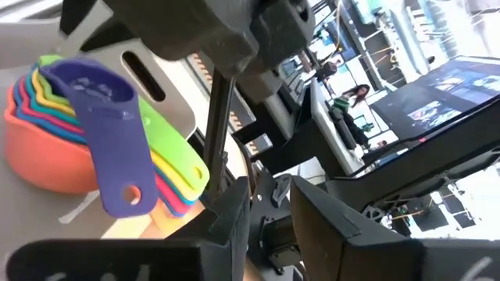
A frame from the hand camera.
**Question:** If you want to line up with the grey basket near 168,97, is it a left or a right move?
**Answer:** I'd say left.

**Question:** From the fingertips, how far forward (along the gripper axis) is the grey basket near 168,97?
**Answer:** Something like 6.9 inches.

